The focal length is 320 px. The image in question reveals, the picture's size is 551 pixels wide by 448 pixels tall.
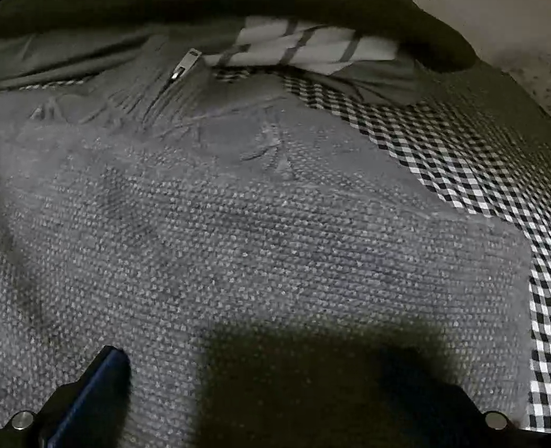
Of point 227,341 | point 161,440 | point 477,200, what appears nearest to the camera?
point 161,440

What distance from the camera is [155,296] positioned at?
0.107 m

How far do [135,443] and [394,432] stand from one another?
0.276 ft

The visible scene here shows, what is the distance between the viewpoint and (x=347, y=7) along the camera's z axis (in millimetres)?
226

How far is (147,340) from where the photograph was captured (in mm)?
97

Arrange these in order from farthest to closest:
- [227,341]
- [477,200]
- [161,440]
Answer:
[477,200], [227,341], [161,440]

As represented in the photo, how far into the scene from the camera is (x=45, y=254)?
0.111m

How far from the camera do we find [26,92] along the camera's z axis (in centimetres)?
21.8

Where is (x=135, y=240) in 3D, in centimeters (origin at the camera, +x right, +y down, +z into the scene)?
(-5.5, 0.6, 11.9)

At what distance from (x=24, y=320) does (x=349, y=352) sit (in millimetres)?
123

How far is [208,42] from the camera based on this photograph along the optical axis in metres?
0.247

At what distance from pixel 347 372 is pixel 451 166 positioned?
200mm

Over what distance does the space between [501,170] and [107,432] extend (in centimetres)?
34.8

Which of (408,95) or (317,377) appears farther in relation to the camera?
(408,95)

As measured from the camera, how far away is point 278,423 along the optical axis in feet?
0.281

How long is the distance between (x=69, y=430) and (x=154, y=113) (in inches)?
6.99

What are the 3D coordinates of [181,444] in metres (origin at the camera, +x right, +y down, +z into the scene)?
(-0.028, 0.066, 0.078)

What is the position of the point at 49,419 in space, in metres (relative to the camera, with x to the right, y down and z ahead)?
(-0.056, 0.046, 0.054)

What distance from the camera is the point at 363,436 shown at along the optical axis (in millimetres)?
84

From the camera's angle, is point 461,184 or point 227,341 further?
point 461,184

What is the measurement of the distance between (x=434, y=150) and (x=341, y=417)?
225 mm

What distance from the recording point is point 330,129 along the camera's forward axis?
18.9 cm
